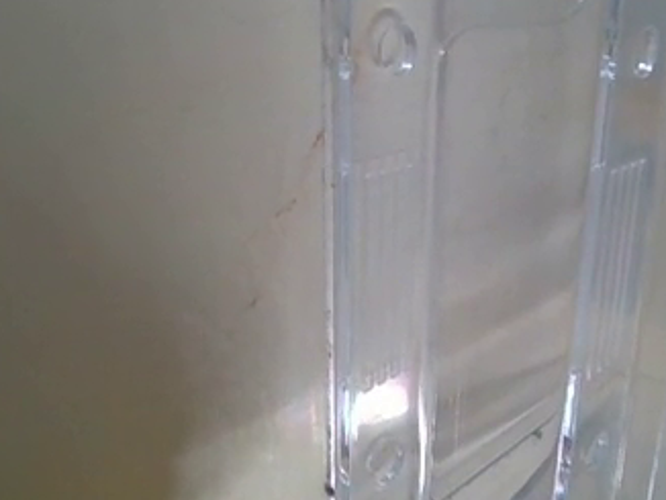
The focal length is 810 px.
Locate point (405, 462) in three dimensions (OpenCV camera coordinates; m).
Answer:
(0.012, 0.035, 0.131)

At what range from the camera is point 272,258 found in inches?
3.84

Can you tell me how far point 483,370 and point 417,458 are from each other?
0.020m

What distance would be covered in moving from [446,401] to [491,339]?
0.047 ft

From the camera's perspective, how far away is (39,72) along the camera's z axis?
72 mm

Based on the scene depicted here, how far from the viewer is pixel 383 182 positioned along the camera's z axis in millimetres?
108

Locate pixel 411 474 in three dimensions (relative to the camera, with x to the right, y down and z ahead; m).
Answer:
(0.013, 0.037, 0.133)

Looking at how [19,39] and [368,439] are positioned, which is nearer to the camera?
[19,39]

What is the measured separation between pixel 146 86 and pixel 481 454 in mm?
99

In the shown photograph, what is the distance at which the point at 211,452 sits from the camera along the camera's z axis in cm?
9.8

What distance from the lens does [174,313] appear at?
8.9 centimetres

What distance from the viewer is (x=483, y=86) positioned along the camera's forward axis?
120 millimetres

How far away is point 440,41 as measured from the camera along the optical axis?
0.362 ft

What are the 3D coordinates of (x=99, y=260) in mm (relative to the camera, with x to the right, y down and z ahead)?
(-23, 1, 80)

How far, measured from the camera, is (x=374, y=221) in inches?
4.30

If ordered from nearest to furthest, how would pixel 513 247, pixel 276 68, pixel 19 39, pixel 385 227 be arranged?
pixel 19 39 < pixel 276 68 < pixel 385 227 < pixel 513 247

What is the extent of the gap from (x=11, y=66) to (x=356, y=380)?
65 mm

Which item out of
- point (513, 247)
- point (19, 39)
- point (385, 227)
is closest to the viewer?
point (19, 39)

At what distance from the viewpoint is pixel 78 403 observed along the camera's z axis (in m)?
0.083

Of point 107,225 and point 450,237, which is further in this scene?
point 450,237

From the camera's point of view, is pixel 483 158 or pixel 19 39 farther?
pixel 483 158

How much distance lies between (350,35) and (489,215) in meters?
0.045
